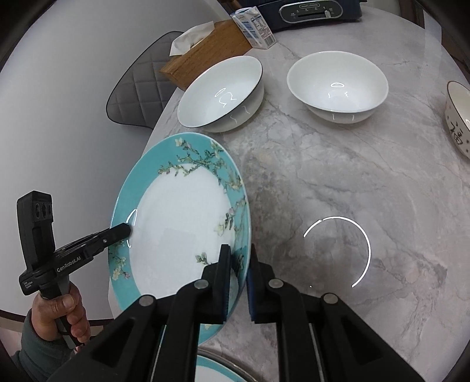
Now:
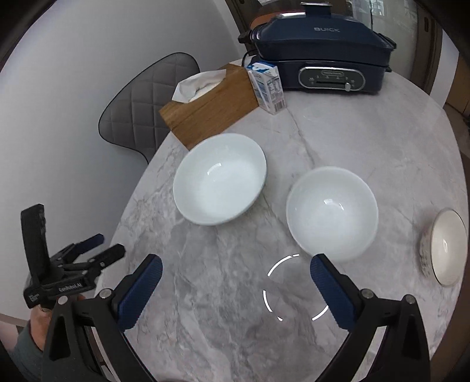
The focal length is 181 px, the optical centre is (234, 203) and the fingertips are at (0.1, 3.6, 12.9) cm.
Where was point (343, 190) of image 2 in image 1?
[344, 69]
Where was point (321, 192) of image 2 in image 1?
[323, 75]
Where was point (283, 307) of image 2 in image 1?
[315, 205]
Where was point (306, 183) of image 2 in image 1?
[303, 67]
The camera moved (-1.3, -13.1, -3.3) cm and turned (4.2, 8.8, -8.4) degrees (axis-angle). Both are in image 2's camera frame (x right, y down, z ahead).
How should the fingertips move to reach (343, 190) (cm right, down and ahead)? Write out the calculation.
In image 1: (344, 69)
Lens distortion: too large to triangulate
Estimated depth ≈ 25.9 cm
Right of the camera ≈ 18.0 cm
Down from the camera ≈ -2.1 cm
Offset = (right, down, depth) - fingertips = (18.0, -2.1, 25.9) - (0.1, 3.6, 12.9) = (17.9, -5.7, 13.0) cm
Is that point where the fingertips would close? no
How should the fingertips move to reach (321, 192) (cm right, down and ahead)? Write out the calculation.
In image 1: (323, 75)
Lens distortion: too large to triangulate
Estimated depth ≈ 27.6 cm
Right of the camera ≈ 14.4 cm
Down from the camera ≈ -1.8 cm
Offset = (right, down, depth) - fingertips = (14.4, -1.8, 27.6) - (0.1, 3.6, 12.9) = (14.3, -5.4, 14.7) cm
Is that point where the fingertips would close? no
